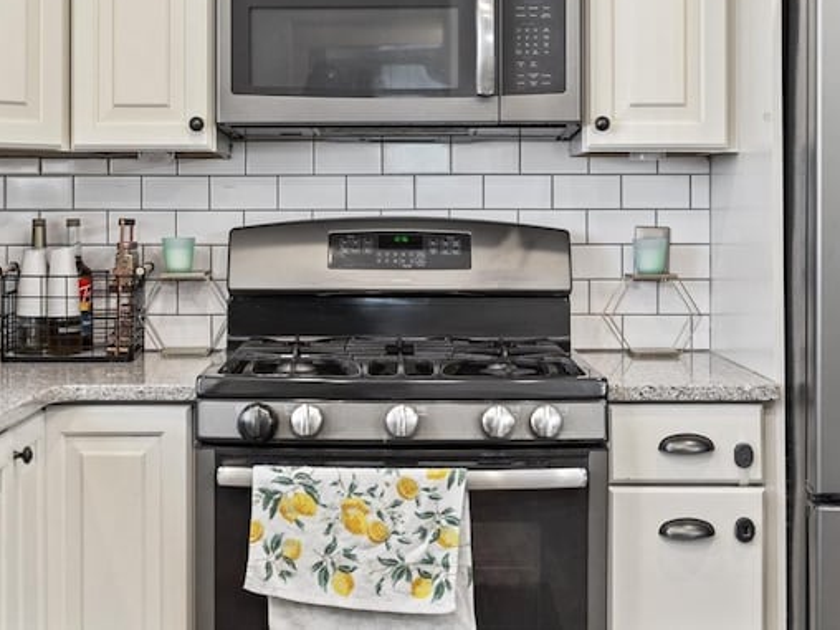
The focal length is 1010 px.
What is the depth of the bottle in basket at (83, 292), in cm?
250.2
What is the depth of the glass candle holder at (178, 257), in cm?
255.5
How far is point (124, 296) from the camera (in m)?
2.50
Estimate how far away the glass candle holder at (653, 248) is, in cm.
256.2
